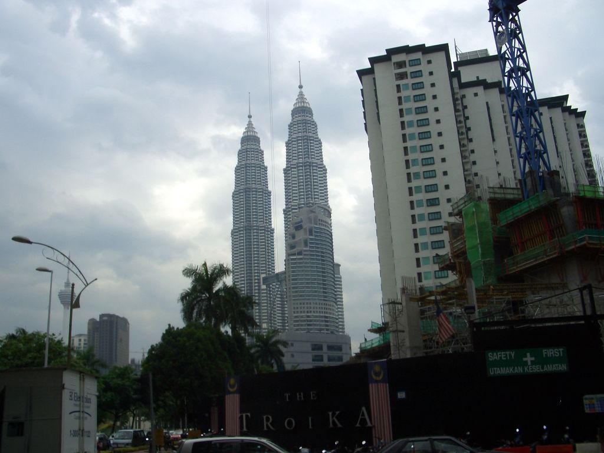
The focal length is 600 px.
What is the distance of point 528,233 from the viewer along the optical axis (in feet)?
175

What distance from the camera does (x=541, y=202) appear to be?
50.9 m

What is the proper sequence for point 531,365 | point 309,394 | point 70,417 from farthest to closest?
1. point 309,394
2. point 531,365
3. point 70,417

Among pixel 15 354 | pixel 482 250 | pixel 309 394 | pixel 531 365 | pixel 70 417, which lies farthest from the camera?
pixel 482 250

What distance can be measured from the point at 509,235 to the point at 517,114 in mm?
14270

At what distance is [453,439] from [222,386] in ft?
120

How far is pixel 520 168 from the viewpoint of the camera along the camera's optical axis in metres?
61.5

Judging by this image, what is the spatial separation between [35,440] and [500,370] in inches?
672

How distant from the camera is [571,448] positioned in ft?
66.7

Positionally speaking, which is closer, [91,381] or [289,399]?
[91,381]

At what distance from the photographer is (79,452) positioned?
17.1 meters

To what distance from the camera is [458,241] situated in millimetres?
61094

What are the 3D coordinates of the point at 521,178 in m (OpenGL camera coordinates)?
(22.43, 4.91, -61.06)

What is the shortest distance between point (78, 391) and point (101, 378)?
49.0m

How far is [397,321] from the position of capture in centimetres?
5272

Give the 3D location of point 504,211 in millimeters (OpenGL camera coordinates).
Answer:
(19169, 1427, -56750)

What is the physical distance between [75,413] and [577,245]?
133ft

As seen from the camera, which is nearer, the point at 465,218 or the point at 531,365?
the point at 531,365

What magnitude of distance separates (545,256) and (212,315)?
29.9 m

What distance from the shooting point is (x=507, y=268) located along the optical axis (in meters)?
54.2

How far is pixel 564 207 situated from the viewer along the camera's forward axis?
161 ft

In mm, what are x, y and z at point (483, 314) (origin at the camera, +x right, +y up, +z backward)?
(14518, -7036, -47719)
